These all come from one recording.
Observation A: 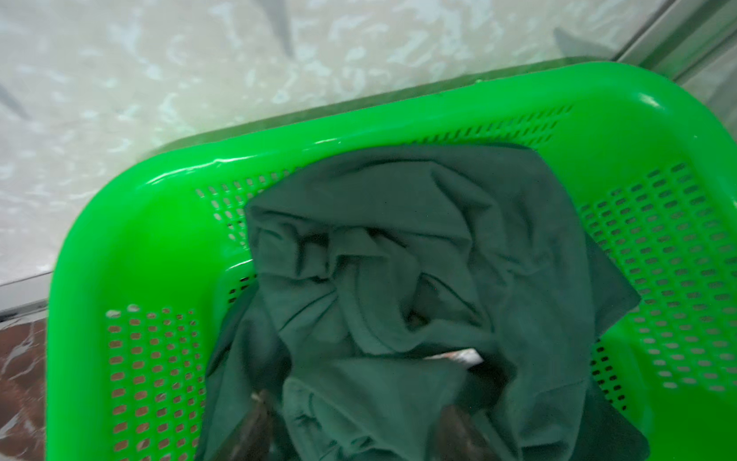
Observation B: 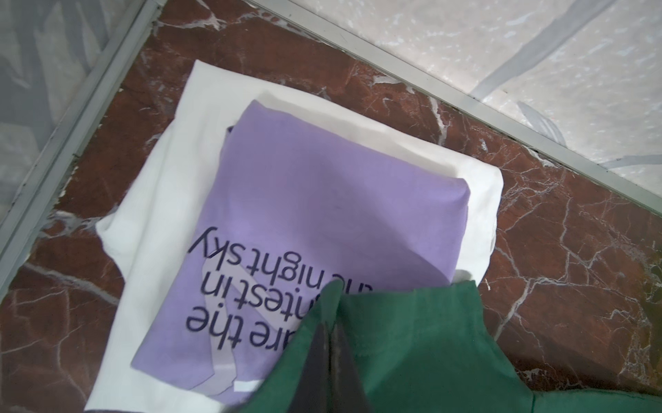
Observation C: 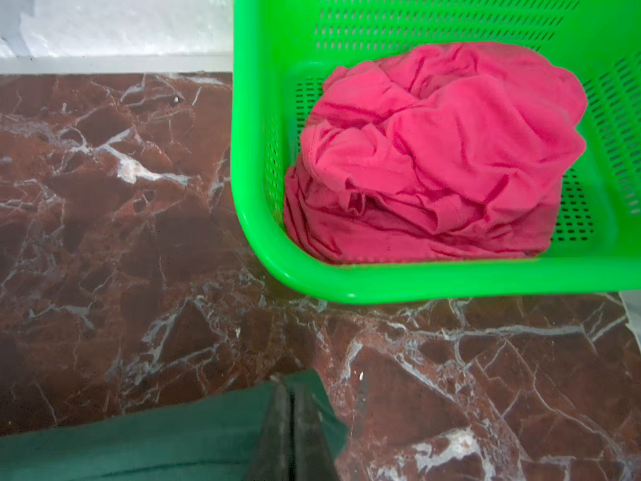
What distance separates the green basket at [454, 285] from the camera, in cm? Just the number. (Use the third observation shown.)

14.3

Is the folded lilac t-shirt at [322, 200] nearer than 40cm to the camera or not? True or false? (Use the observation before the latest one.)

True.

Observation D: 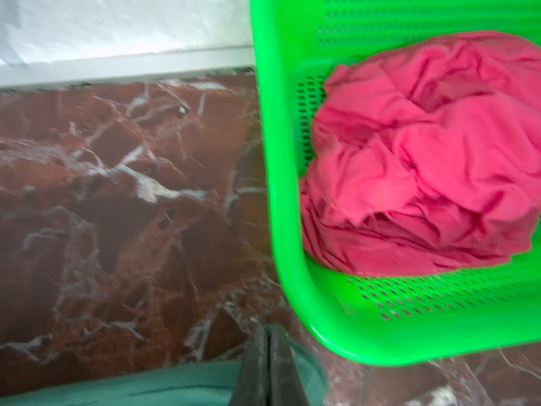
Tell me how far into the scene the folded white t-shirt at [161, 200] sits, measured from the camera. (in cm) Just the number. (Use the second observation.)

16.3

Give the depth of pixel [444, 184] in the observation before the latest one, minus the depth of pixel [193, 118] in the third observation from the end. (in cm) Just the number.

5.7

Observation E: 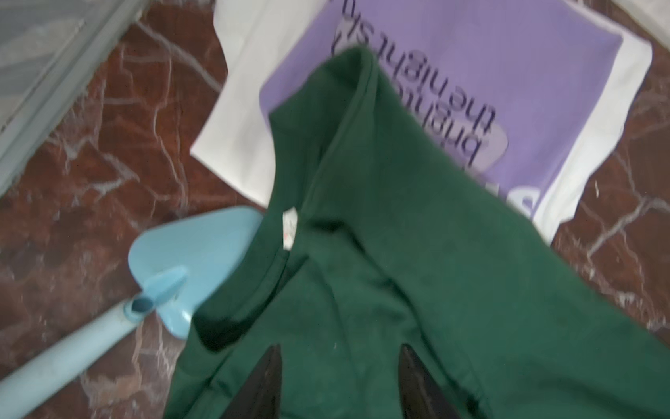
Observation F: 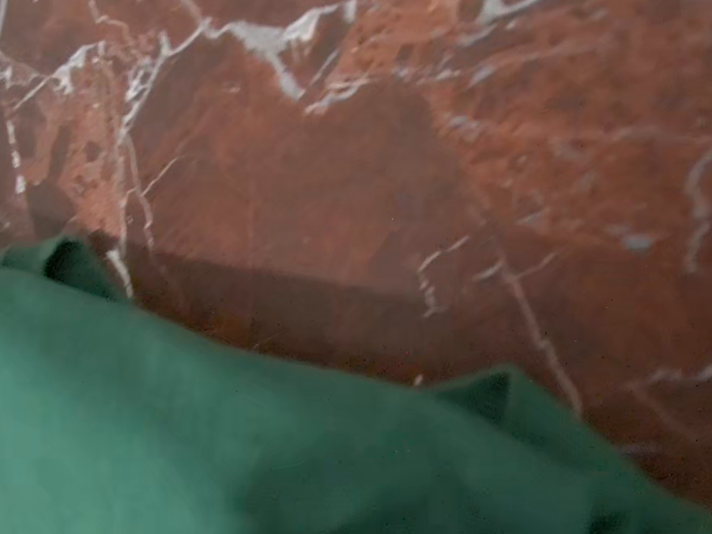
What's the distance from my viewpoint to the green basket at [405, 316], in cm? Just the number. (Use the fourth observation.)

14.6

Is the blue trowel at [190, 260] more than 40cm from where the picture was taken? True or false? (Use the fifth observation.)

False.

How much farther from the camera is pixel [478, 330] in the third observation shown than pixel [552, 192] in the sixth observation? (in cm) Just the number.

13.8

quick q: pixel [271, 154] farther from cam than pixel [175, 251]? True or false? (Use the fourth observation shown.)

False.

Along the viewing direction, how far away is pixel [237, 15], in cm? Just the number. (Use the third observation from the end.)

22.4

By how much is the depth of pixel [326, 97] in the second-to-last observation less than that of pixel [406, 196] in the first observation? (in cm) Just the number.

4.0

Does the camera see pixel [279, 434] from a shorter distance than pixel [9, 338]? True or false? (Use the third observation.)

True.

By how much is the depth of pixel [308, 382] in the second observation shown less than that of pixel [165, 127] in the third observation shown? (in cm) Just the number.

17.6

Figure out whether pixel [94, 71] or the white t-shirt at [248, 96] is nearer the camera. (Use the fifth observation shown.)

white t-shirt at [248, 96]

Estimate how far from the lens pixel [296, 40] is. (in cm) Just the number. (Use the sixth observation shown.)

13.0

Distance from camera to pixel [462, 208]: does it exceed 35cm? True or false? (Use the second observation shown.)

False.

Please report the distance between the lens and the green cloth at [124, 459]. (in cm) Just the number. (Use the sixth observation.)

11.8

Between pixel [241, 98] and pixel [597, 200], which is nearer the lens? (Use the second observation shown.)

pixel [241, 98]

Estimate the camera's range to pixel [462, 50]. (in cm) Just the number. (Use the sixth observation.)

11.3

